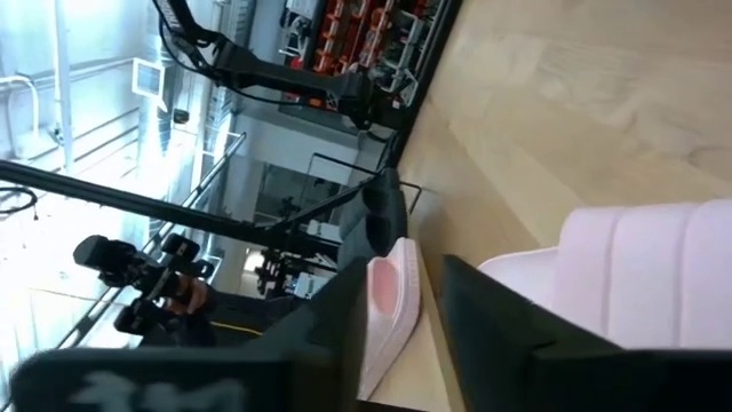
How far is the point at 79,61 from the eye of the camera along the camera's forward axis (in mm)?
2816

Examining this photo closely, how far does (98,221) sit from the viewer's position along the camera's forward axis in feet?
11.135

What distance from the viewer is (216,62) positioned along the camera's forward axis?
2.303 ft

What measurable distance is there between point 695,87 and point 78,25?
363.6 centimetres

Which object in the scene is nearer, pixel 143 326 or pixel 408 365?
pixel 408 365

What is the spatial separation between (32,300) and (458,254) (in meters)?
3.662

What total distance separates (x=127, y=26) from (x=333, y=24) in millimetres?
2276

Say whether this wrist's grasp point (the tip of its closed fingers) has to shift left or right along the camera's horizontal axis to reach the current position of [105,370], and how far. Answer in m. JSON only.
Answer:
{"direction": "left", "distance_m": 0.036}

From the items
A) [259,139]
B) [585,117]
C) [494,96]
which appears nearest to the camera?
[585,117]

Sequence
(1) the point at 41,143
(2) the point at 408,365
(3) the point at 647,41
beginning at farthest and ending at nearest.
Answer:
1. (1) the point at 41,143
2. (2) the point at 408,365
3. (3) the point at 647,41

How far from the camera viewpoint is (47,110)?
106.52 inches

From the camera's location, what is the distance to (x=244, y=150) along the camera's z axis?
4.216 meters

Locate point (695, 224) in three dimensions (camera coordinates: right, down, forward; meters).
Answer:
(0.113, 0.005, 0.125)

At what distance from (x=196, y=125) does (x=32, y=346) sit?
7.972 feet

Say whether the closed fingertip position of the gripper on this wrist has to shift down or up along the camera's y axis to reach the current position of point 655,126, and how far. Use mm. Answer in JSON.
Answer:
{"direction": "up", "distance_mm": 67}

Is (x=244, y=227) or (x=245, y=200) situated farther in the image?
(x=245, y=200)

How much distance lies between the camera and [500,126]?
402 mm

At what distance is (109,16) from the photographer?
2.942 metres

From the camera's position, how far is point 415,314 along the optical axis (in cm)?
33.5

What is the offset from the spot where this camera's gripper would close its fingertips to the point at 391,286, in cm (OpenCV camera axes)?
(1.3, 5.9, 26.0)

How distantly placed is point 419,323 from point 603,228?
0.707ft

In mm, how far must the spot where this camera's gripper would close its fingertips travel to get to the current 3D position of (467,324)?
30

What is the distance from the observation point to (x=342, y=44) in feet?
6.884

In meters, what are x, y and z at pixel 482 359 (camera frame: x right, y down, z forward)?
(0.023, 0.031, 0.074)

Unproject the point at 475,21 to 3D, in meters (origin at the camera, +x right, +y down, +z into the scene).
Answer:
(0.172, -0.301, 0.587)

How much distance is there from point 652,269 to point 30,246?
3676mm

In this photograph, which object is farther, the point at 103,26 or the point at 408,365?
the point at 103,26
